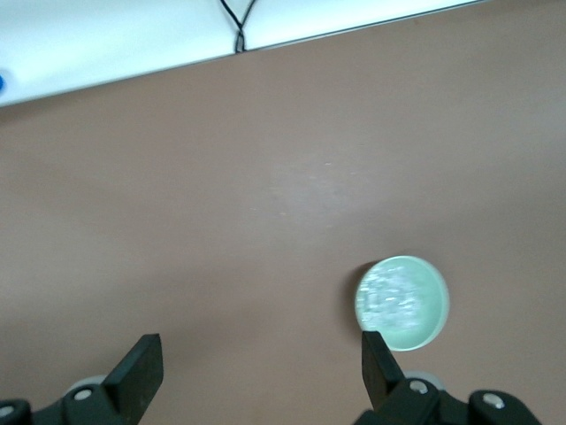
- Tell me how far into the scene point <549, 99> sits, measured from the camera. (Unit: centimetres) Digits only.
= 59.5
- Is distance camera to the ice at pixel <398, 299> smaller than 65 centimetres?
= Yes.
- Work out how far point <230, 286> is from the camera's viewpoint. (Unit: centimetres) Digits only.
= 51.2
